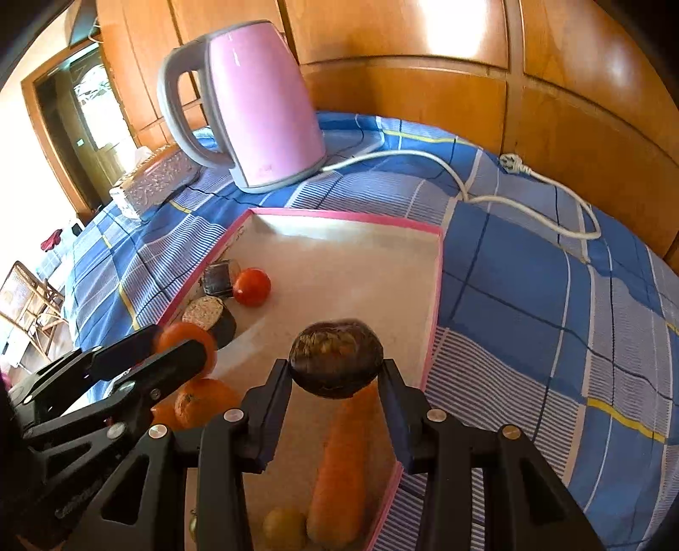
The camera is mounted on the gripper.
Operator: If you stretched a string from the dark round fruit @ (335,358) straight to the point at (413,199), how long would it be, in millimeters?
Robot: Just about 200 millimeters.
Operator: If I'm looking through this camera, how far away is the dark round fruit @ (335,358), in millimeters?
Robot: 106 millimeters, roughly.
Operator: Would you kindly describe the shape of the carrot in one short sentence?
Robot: It is long and tapered.
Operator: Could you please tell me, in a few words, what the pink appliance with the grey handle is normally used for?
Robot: Boiling water
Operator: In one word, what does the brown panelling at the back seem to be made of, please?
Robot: Wood
